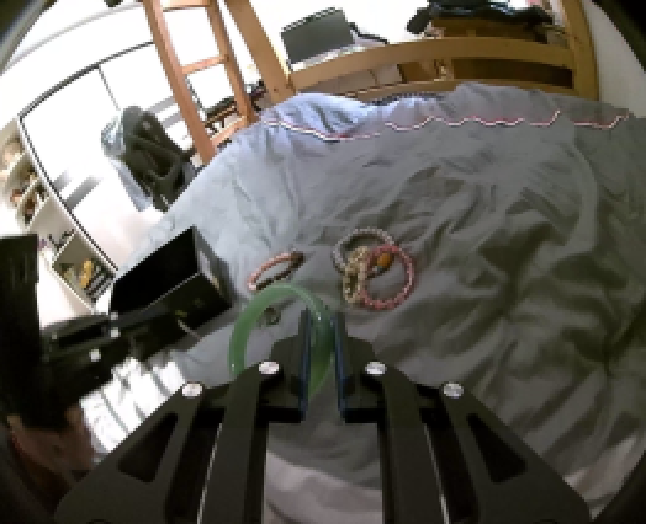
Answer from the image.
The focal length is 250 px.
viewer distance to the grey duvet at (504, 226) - 17.9 centimeters
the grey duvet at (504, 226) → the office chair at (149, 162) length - 165.4 centimeters
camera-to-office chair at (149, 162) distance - 115.4 centimeters
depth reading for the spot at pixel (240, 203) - 41.1 centimeters
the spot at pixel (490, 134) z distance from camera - 30.2 centimeters
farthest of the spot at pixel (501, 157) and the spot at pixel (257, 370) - the spot at pixel (501, 157)
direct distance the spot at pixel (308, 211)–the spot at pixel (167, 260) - 22.4 centimeters
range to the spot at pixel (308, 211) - 34.3 centimeters
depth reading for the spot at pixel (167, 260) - 32.1 centimeters
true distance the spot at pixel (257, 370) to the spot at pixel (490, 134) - 44.5 centimeters
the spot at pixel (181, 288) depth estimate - 23.9 centimeters
